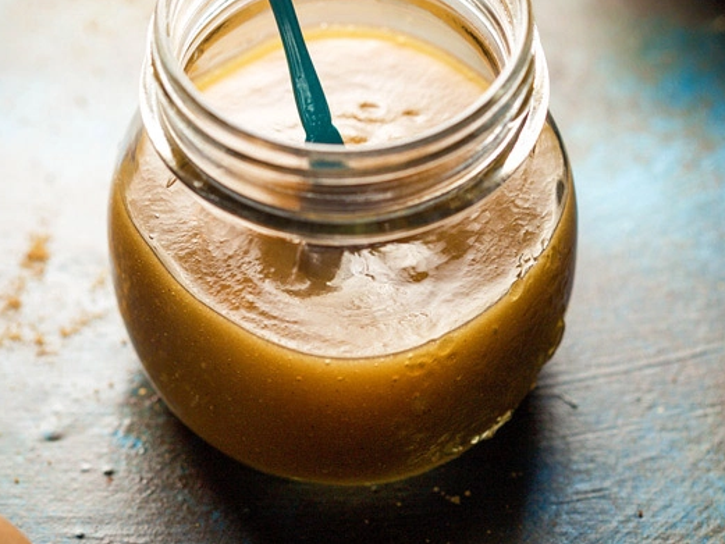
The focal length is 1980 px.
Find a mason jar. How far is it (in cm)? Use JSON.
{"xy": [356, 227], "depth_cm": 33.3}
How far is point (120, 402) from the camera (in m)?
0.402
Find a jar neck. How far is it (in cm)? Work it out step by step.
Pixel: (359, 170)
Opposite edges: (142, 106), (535, 36)
Span in the image = sqrt((535 - 142)^2 + (106 - 36)^2) = 399 px
Physical span ≈ 6.9 cm
Distance = focal length * physical span / span in the image = 1980 * 6.9 / 399 = 34.2 cm
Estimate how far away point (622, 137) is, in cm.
44.9
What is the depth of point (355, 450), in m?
0.359
